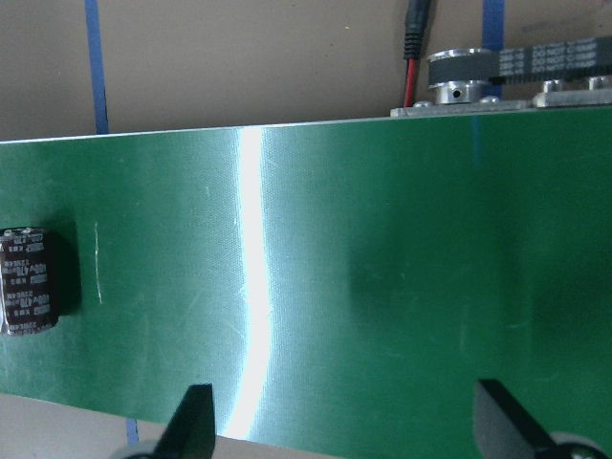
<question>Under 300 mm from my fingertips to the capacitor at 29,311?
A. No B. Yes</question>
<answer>B</answer>
